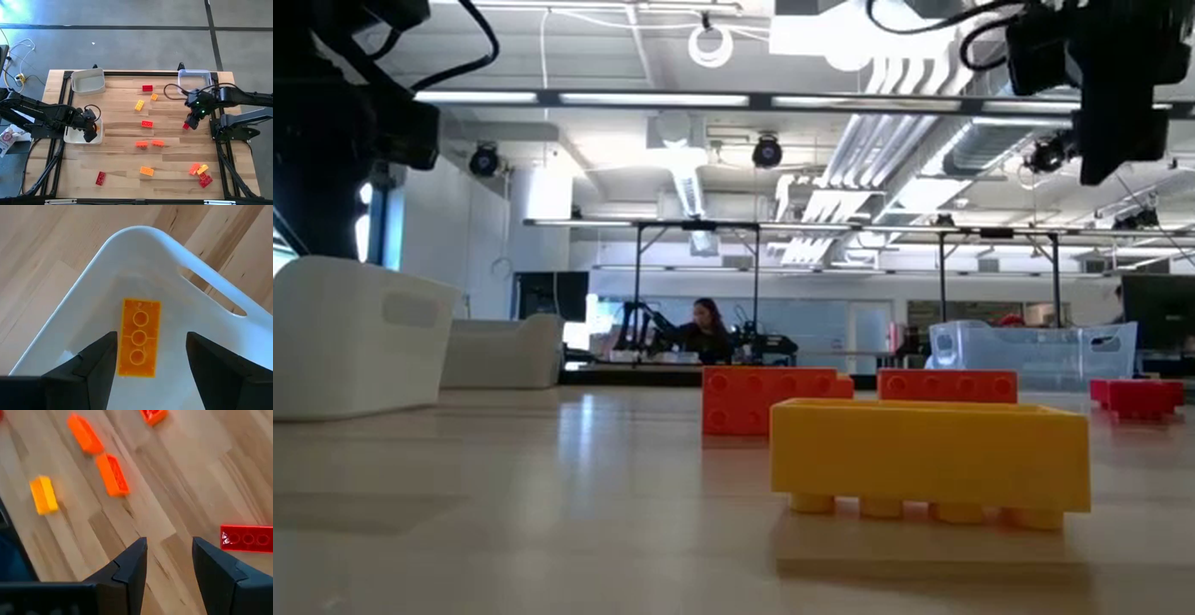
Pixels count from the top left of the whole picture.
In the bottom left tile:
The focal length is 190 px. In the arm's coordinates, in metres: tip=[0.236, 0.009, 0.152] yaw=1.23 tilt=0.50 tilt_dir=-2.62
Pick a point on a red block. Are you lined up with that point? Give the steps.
Red block: at (251, 538)
Going straight down, the gripper lands at: (206, 522)
Gap right in the picture ≈ 0.054 m
Gap up in the picture ≈ -0.016 m
Picture right, in the arm's axes = (cos(yaw), sin(yaw)) = (cos(1.23), sin(1.23)) = (0.334, 0.942)
Picture up, in the arm's axes = (-sin(yaw), cos(yaw)) = (-0.942, 0.334)
Move = gap right × picture right + gap up × picture up = 0.054 × (0.334, 0.942) + (-0.016) × (-0.942, 0.334) = (0.033, 0.046) m
Target = tip + move = (0.236, 0.009) + (0.033, 0.046) = (0.269, 0.055) m
Length of the move = √(0.033² + 0.046²) = 0.057 m
Lined up (within 0.02 m)? 0.057 ≥ 0.02, so no
